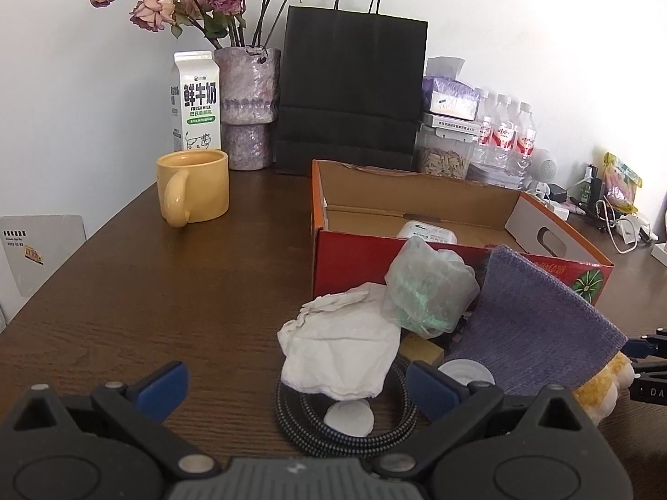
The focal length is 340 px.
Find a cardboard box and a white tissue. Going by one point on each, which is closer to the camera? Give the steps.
Cardboard box: pixel (362, 208), depth: about 47.0 cm
White tissue: pixel (339, 346), depth: about 20.9 cm
Depths: 20.9 < 47.0
Closer: white tissue
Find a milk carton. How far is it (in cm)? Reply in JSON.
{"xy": [194, 79], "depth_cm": 48.3}
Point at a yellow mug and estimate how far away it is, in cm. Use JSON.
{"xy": [191, 179], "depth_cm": 38.3}
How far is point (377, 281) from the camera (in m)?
0.267
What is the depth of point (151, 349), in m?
0.236
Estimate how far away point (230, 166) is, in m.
0.630
